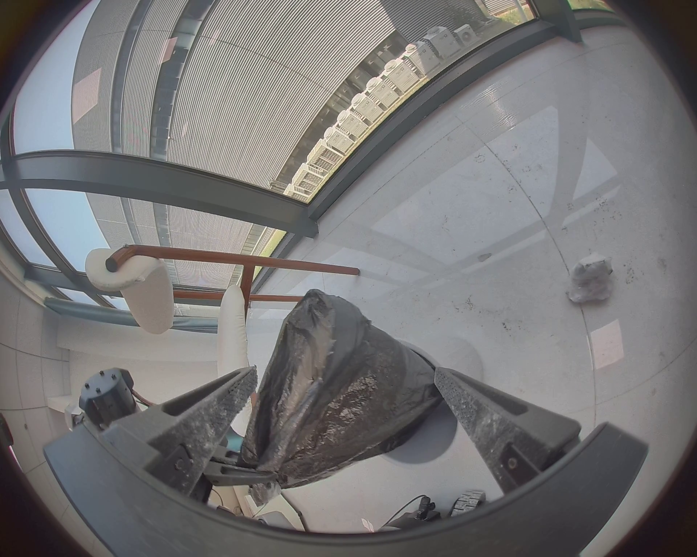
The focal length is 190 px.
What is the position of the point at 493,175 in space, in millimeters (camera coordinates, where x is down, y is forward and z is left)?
(-260, 361, -367)

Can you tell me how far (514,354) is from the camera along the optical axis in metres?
0.303

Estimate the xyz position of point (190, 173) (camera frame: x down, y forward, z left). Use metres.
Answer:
(-0.447, 0.588, 0.665)

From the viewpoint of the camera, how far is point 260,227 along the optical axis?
3.389 feet

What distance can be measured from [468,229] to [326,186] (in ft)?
2.150

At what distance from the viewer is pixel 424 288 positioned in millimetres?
497

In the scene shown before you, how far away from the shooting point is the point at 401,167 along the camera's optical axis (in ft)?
1.919

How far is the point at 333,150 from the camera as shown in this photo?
27.38 inches

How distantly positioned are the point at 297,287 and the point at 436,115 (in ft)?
3.357

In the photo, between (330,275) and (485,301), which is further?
(330,275)

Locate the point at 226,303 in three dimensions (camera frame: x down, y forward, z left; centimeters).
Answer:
(5.9, 40.4, 29.1)

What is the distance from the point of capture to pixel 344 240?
2.551 feet

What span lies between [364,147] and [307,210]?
42.9 centimetres

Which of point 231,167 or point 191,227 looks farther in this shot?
point 191,227

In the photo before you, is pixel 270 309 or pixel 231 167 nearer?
pixel 231 167

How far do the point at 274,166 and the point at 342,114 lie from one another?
361 millimetres

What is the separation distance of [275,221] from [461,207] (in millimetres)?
737

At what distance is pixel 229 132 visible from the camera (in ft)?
1.730

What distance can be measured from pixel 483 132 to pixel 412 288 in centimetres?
50.4

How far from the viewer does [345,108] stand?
0.536 metres

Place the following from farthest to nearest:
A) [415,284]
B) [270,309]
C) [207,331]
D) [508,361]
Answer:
[207,331] → [270,309] → [415,284] → [508,361]

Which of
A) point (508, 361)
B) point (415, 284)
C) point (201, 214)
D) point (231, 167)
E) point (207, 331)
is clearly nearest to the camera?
point (508, 361)

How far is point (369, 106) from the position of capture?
0.531 m
